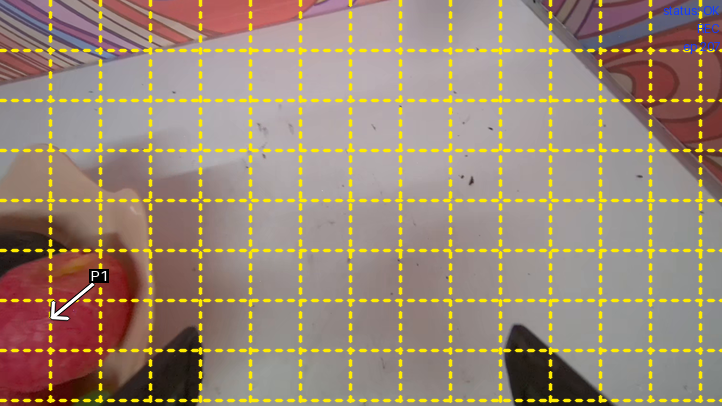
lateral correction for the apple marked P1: 13.2 cm left.
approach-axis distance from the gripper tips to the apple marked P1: 3.8 cm.
